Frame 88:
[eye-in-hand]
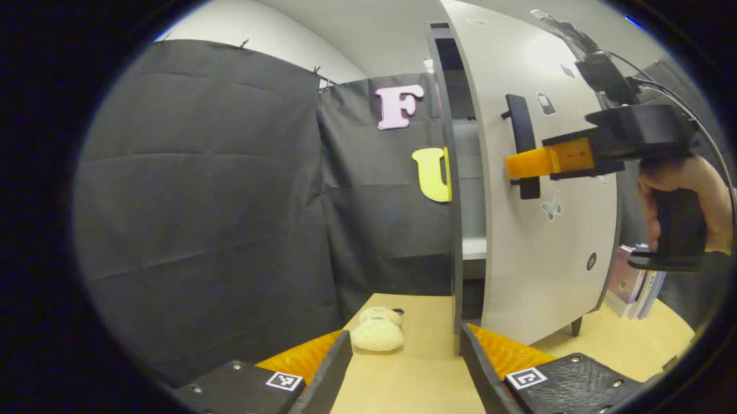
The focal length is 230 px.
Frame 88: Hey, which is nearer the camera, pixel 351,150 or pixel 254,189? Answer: pixel 254,189
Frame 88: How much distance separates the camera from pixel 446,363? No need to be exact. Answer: approximately 451 millimetres
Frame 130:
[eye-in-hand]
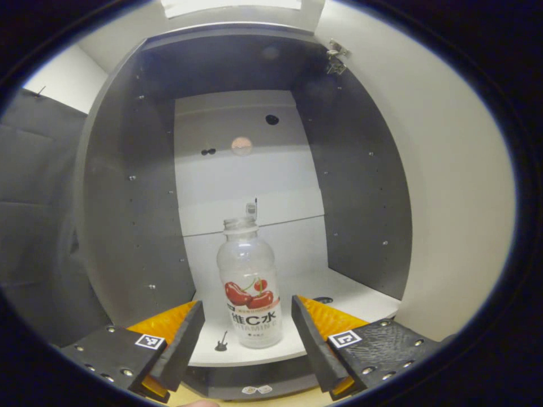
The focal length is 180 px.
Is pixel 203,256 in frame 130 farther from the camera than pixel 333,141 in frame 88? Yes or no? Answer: no
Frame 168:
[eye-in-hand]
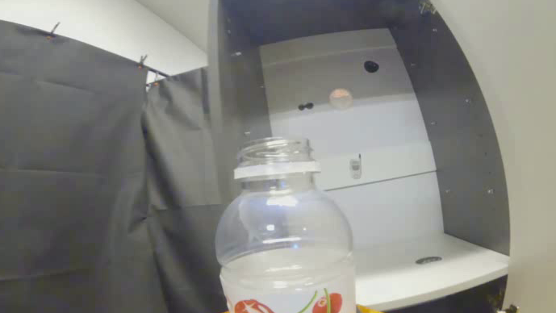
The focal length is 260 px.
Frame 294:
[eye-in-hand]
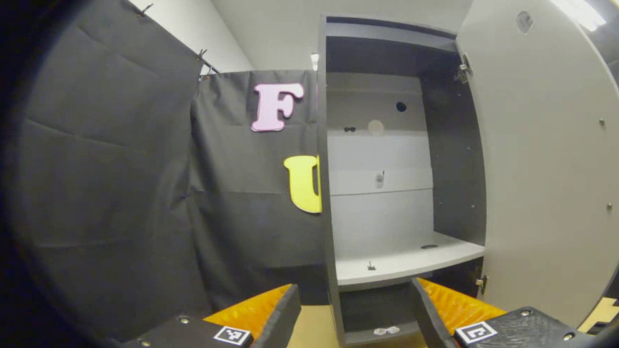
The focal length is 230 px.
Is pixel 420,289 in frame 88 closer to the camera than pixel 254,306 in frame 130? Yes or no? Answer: no
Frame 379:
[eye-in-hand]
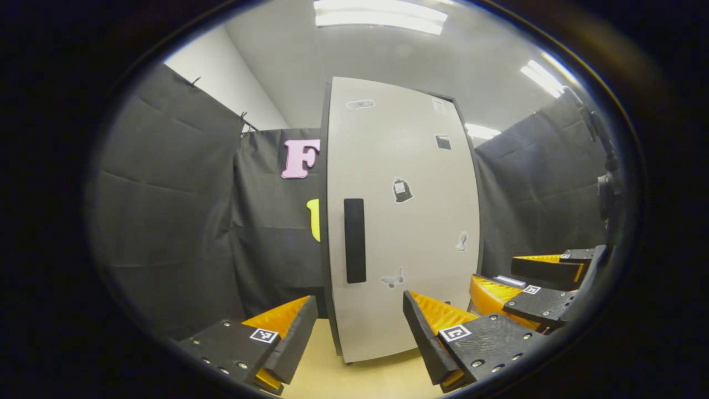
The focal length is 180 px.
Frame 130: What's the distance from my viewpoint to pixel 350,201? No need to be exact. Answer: approximately 368 millimetres
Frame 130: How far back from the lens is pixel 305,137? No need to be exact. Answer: approximately 510 millimetres
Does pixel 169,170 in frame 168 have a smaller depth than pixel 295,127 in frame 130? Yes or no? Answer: no
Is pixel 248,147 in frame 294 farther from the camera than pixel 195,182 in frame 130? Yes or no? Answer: yes
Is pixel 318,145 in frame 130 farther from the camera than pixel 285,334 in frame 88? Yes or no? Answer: no
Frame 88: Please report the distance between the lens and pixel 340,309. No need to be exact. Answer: approximately 1282 millimetres
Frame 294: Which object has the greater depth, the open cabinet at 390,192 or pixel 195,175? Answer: pixel 195,175
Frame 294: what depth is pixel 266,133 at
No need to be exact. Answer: approximately 1211 millimetres
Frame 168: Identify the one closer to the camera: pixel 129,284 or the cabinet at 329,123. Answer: the cabinet at 329,123
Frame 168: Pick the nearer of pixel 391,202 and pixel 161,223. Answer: pixel 391,202
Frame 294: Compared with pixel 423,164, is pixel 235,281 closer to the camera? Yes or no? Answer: no
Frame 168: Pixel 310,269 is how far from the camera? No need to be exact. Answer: approximately 87 millimetres
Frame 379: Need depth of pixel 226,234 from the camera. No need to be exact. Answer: approximately 915 millimetres
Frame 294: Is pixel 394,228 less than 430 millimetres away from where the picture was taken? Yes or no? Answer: no
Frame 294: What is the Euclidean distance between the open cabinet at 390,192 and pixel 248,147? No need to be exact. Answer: approximately 805 millimetres
